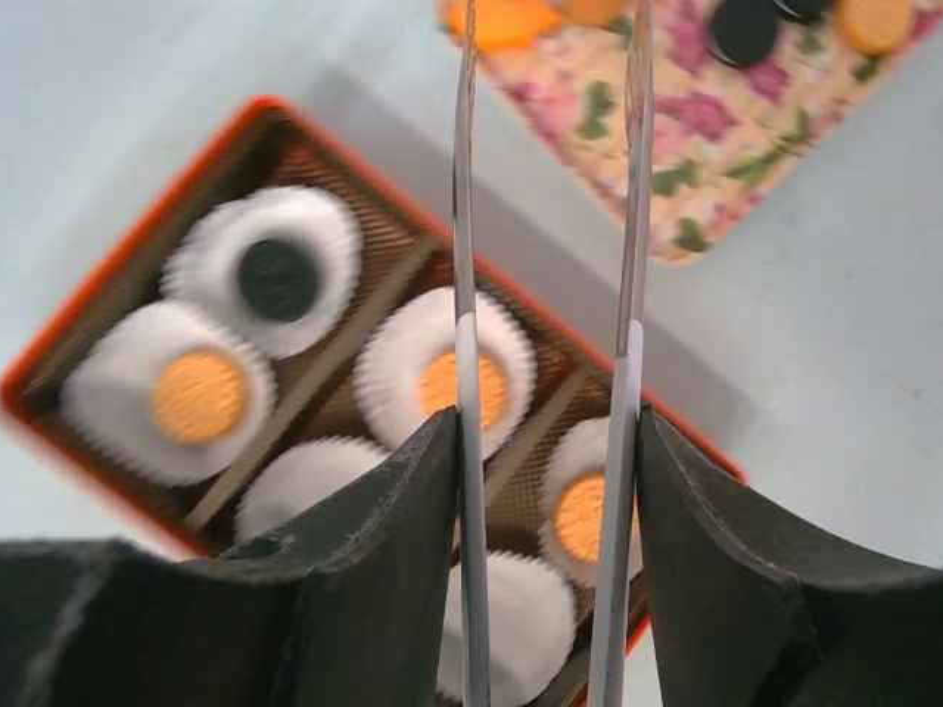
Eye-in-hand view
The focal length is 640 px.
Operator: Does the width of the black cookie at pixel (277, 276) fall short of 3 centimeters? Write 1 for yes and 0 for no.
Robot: 0
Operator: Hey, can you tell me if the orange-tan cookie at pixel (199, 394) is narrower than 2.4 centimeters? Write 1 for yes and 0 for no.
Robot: 0
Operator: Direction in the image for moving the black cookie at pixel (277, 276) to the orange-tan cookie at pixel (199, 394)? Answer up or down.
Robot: Down.
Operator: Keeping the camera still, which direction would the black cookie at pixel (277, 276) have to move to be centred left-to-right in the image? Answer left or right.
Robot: Right.
